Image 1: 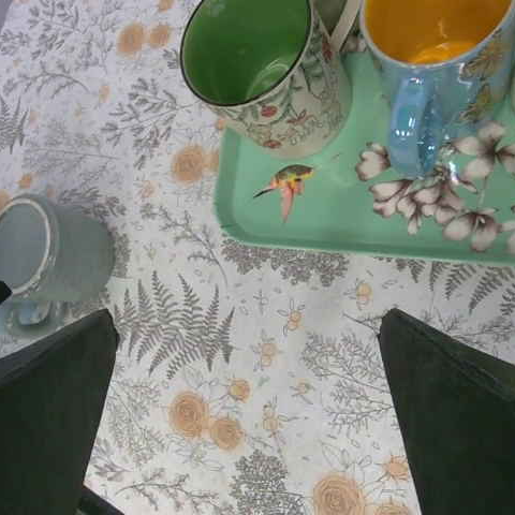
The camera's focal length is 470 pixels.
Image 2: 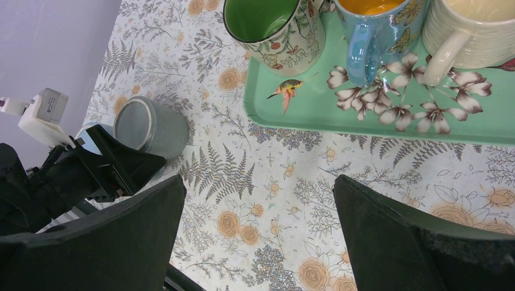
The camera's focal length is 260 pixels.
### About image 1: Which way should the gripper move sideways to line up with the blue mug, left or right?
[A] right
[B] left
A

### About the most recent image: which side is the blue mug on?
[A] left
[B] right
B

